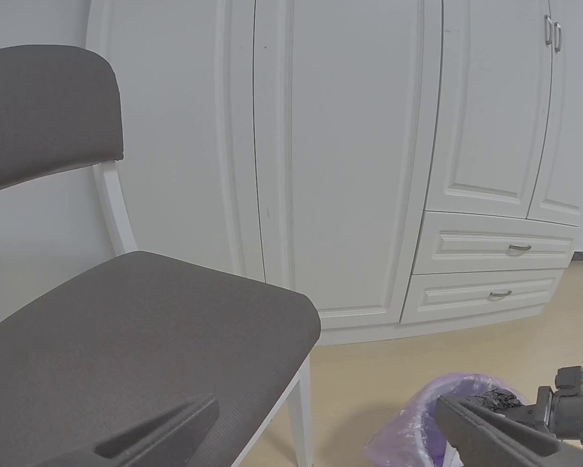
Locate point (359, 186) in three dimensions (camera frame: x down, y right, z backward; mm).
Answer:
(-110, 151, -537)

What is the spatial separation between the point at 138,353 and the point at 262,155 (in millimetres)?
437

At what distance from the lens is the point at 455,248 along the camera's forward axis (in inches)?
23.14

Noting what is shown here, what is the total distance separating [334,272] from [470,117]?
1.715 ft

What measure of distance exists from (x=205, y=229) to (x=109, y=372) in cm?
43.8

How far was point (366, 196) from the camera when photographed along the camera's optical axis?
21.52 inches

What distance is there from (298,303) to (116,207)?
36.0 cm

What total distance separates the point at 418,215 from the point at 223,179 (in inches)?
18.35

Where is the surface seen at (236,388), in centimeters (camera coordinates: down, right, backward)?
(10.0, -4.0, -13.9)

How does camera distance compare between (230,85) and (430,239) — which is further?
(430,239)

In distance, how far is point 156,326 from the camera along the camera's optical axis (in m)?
0.199

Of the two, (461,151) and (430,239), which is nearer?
(461,151)

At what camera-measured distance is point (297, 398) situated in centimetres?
26.0

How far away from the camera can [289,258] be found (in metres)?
0.597

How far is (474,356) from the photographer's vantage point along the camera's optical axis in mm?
590

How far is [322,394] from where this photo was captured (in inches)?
21.43

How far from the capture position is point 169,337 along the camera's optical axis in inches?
7.31

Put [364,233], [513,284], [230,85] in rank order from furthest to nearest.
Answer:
[513,284]
[364,233]
[230,85]

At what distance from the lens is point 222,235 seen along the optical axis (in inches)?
22.52

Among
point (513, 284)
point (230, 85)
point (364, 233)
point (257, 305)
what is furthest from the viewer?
point (513, 284)

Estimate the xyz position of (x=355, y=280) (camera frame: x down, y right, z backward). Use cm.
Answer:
(12.2, 16.9, -62.2)

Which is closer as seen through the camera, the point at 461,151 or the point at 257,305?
the point at 257,305

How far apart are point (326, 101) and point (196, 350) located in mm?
495
